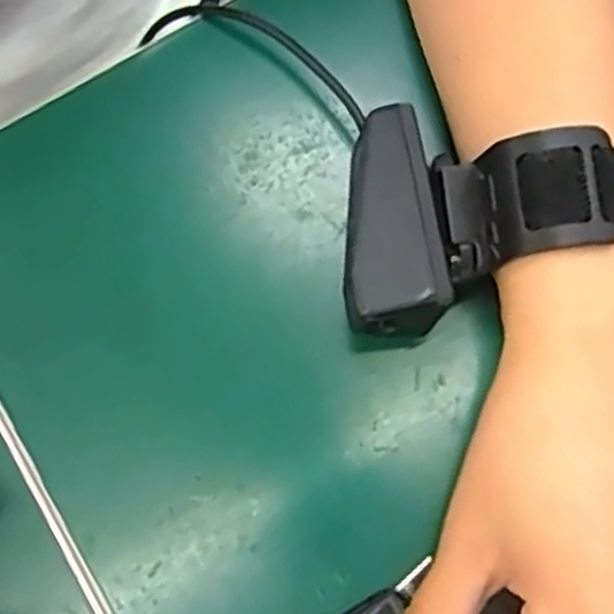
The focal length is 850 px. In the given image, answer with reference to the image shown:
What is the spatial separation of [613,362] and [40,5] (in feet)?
0.998

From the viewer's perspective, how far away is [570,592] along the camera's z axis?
20.6 centimetres

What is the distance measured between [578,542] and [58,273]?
0.369 m

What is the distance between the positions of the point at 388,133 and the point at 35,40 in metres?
0.213

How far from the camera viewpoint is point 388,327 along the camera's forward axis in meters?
0.257

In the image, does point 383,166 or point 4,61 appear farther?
point 4,61

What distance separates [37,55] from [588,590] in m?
0.332

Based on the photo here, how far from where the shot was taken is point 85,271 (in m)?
0.508

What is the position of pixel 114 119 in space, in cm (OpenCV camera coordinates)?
(-11.4, -11.2, 51.0)

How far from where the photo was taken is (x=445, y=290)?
0.805 feet

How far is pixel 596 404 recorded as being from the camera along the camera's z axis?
0.225 metres

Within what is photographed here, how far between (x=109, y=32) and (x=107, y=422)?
0.215 metres

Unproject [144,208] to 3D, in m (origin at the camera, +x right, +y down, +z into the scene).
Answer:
(-0.098, -0.059, 0.519)

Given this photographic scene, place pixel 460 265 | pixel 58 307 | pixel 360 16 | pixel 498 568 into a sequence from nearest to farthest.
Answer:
pixel 498 568 < pixel 460 265 < pixel 360 16 < pixel 58 307

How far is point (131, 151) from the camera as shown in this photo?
51.5 centimetres

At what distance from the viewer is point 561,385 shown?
0.227 metres

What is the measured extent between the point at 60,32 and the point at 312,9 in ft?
0.487

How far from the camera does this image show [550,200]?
0.759ft

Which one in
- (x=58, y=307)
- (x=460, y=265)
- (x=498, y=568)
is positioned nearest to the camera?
(x=498, y=568)

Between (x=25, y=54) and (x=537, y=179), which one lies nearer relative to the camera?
(x=537, y=179)

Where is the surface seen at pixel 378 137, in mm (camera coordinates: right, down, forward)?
(23, -53, 264)

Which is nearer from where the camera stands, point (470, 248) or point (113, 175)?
point (470, 248)

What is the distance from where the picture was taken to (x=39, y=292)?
49.6cm
